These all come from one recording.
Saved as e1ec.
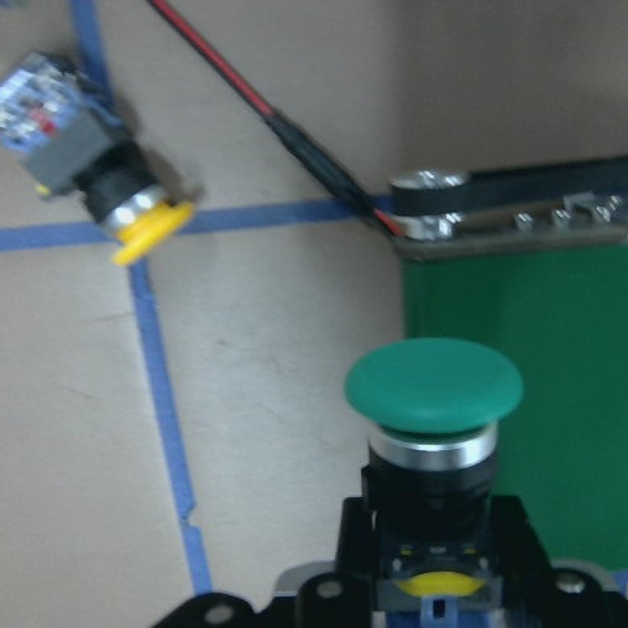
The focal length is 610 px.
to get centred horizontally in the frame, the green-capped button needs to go left.
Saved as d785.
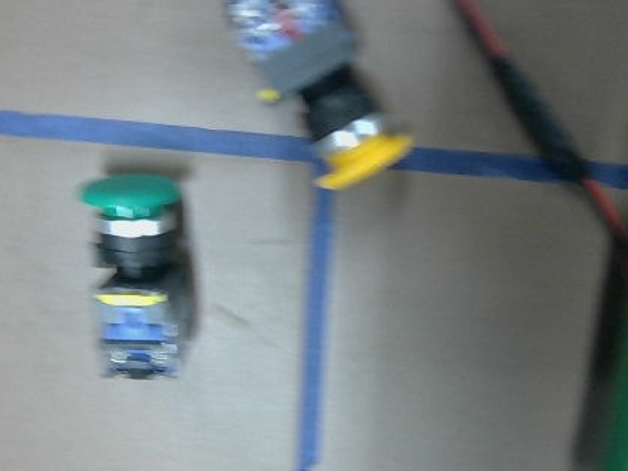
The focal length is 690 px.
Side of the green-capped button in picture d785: left.
